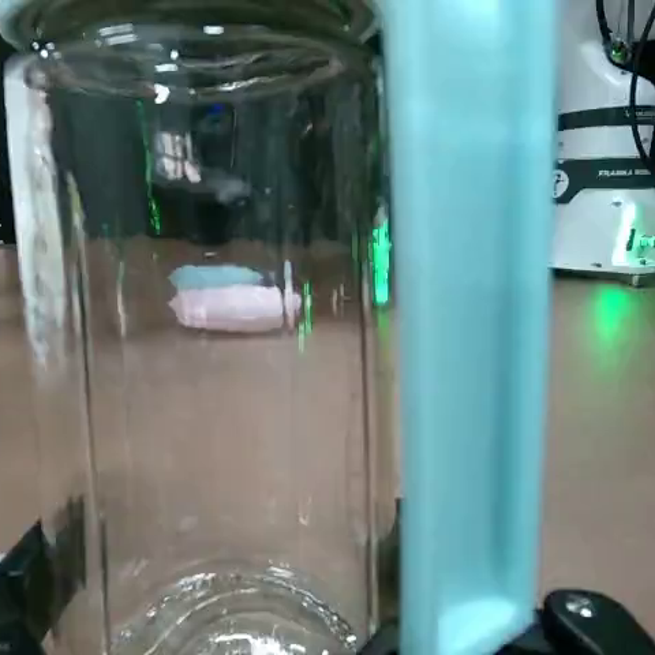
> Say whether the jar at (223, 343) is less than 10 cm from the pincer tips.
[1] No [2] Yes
[2]
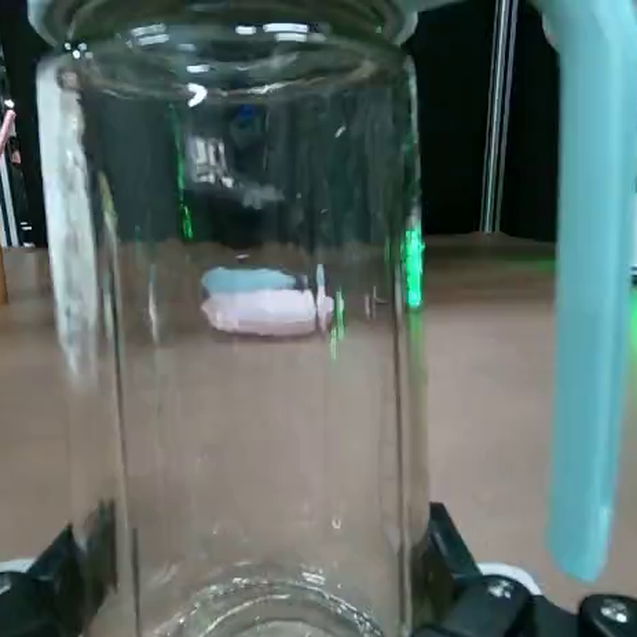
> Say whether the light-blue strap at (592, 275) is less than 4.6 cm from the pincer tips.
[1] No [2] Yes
[1]
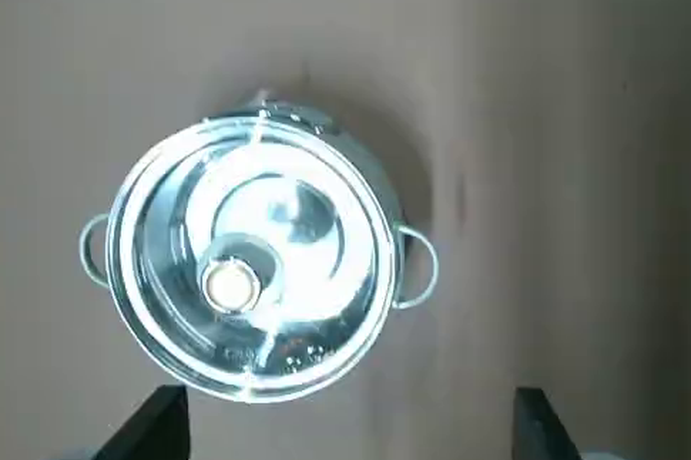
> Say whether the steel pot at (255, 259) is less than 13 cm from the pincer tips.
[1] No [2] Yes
[1]
